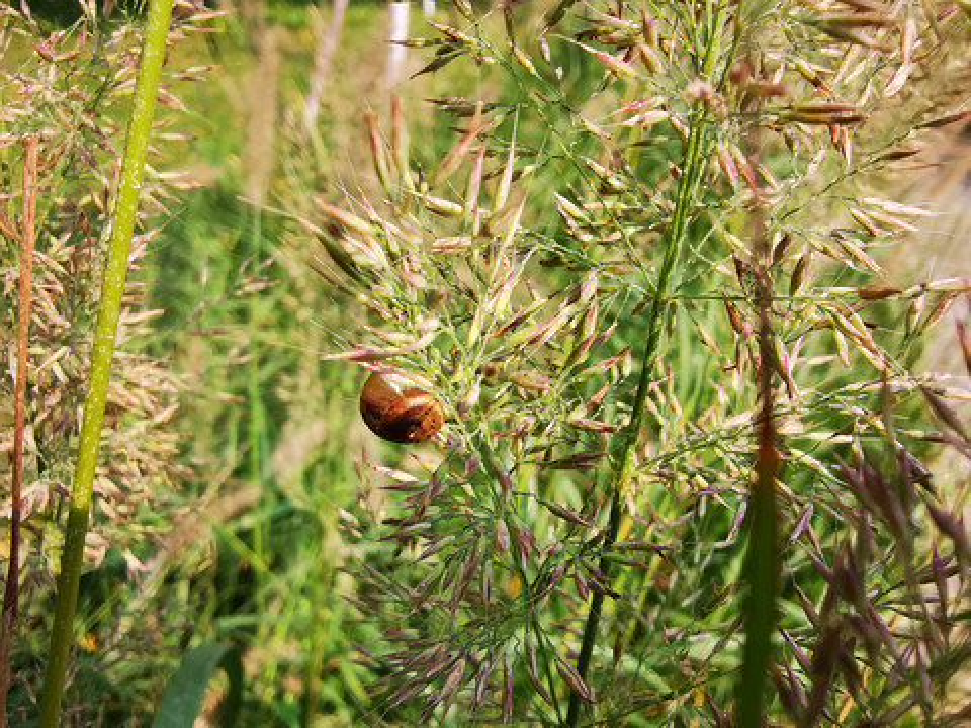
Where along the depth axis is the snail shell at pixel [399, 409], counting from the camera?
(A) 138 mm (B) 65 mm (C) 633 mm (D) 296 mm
(D) 296 mm
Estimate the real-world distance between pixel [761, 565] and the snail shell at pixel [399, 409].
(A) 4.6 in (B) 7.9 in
(A) 4.6 in
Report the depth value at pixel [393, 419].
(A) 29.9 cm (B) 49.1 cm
(A) 29.9 cm
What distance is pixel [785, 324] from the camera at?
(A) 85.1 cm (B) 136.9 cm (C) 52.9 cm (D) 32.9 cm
(D) 32.9 cm
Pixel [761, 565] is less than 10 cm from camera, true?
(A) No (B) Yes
(A) No
